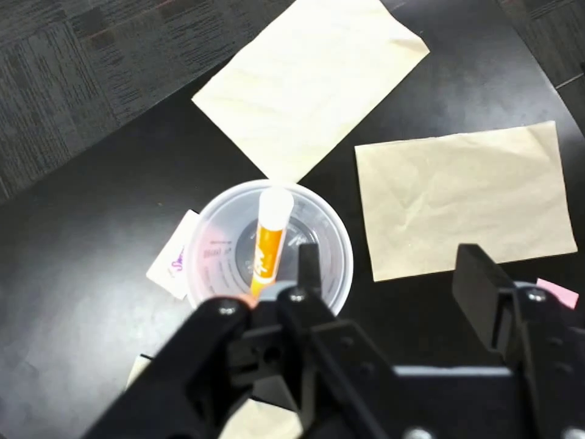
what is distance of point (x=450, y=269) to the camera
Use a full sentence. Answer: The estimated depth of point (x=450, y=269) from the camera is 35.0 centimetres.
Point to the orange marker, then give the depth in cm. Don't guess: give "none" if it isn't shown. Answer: (x=270, y=247), 27.2 centimetres
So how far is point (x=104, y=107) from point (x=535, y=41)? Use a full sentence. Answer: The distance of point (x=104, y=107) from point (x=535, y=41) is about 127.2 centimetres.
